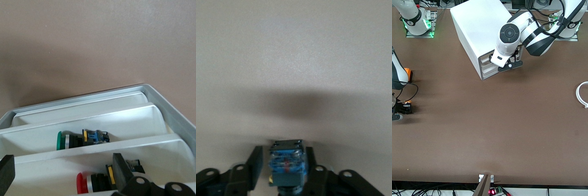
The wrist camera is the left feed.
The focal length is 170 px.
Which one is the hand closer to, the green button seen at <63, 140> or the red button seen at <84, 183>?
the red button
